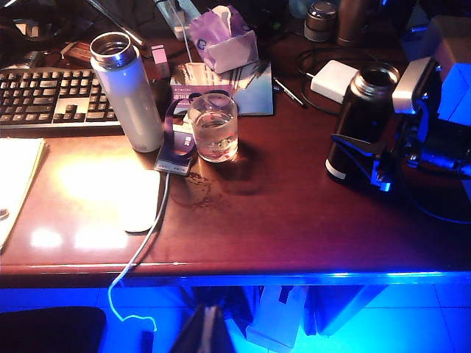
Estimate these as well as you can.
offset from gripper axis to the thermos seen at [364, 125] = Right: 16.5 centimeters, then down: 7.3 centimeters.
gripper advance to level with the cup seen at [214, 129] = 41.4 centimeters.
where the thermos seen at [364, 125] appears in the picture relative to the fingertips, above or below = Above.
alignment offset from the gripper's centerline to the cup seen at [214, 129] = Left: 3.6 centimeters, then down: 10.2 centimeters.
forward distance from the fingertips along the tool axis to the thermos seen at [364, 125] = 35.1 centimeters.
